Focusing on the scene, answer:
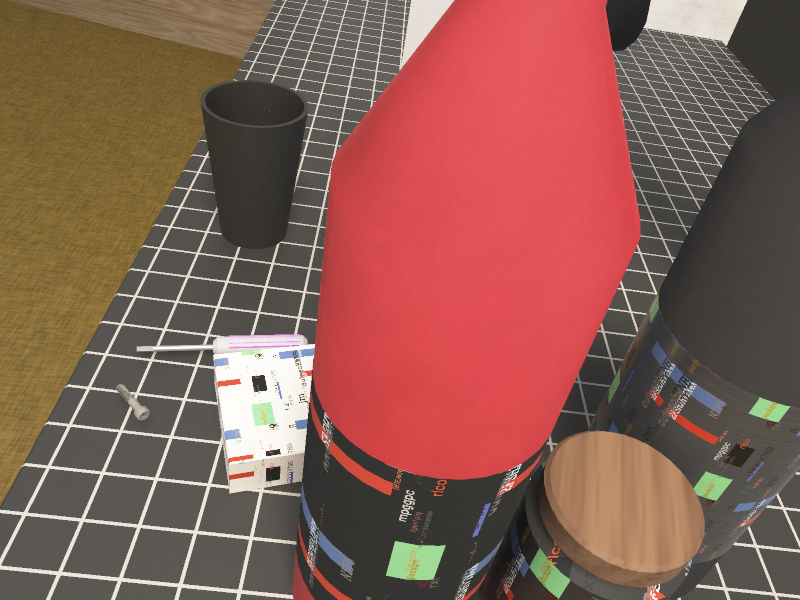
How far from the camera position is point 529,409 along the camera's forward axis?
0.196m

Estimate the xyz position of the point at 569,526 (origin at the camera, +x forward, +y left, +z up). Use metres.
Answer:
(0.258, -0.064, -0.085)

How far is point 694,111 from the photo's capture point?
880 millimetres

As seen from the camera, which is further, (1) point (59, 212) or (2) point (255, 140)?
(1) point (59, 212)

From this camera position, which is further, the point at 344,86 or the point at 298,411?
the point at 344,86

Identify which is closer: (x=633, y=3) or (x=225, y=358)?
(x=225, y=358)

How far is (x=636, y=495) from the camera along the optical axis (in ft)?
0.894

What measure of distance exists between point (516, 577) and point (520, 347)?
16.0 centimetres

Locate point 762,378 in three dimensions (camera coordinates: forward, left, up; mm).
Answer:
(255, -135, -29)

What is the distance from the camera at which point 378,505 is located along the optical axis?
226 millimetres

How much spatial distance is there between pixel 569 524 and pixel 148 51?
315.9cm

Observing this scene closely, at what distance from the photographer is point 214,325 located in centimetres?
46.4

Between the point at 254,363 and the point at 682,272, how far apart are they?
24.3 centimetres

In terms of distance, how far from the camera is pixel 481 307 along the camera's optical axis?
0.542ft

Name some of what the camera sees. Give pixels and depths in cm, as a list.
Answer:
- screwdriver (236, 344): 43.5 cm
- jar (599, 526): 25.9 cm

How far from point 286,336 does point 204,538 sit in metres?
0.140

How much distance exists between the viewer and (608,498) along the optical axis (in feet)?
0.884

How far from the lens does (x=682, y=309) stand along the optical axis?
273 mm
